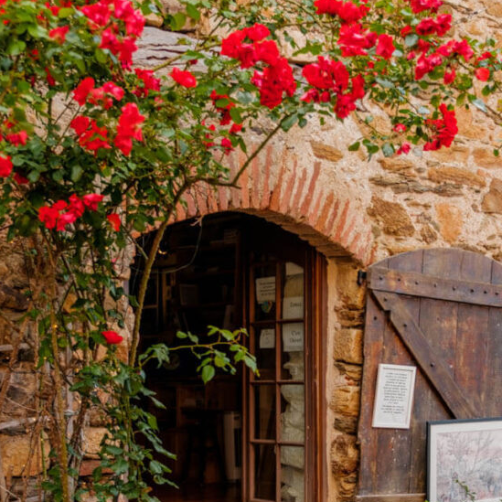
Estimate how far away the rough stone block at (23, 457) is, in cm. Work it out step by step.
Edge pixels: (20, 435), (20, 476)
Real size ≈ 15.6 cm
Apparent size = 476 - 435 = 41 px
Focal length ≈ 900 px
Depth = focal length · real size / apparent size = 900 · 15.6 / 41 = 342.4 cm
